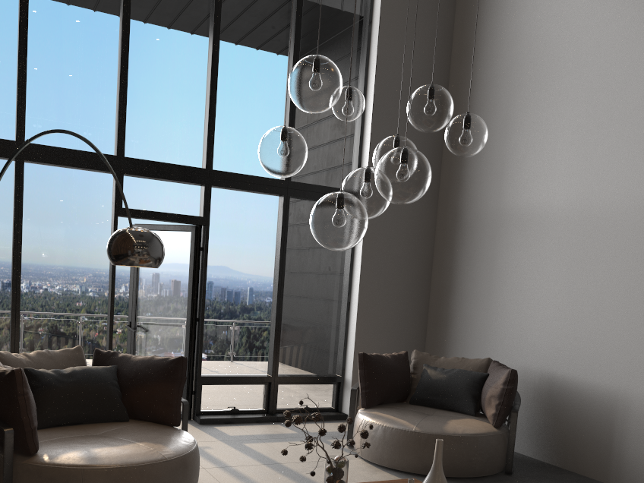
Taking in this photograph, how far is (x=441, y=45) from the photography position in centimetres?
782

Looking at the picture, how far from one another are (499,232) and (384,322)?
5.11 feet

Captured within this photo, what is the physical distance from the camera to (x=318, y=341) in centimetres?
732

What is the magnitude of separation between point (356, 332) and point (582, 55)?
3.35 metres

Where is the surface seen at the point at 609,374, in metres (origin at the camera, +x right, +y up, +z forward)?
(2.37, -1.09, 5.48)

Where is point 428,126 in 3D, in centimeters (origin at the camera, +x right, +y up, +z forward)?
(50, 53, 328)

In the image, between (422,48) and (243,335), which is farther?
(422,48)

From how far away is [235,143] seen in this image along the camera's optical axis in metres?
6.92

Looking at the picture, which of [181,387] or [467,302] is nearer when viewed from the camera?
[181,387]

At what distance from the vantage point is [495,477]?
17.3 ft

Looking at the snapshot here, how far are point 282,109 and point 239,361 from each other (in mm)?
2652

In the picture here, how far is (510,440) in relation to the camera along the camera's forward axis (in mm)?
5379

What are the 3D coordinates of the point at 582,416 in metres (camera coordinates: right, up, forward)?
(2.24, -1.50, 5.65)

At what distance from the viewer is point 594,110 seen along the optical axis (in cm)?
603

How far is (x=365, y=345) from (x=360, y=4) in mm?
3667

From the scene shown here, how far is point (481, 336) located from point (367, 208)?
4.21 m

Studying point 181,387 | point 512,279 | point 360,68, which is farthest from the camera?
point 360,68

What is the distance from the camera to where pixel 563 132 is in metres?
6.29

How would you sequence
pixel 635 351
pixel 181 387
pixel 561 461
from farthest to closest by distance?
pixel 561 461 → pixel 635 351 → pixel 181 387

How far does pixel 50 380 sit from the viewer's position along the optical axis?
4.22m

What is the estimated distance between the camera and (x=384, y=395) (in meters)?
5.96

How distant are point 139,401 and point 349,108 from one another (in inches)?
99.6

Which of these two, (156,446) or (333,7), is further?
(333,7)
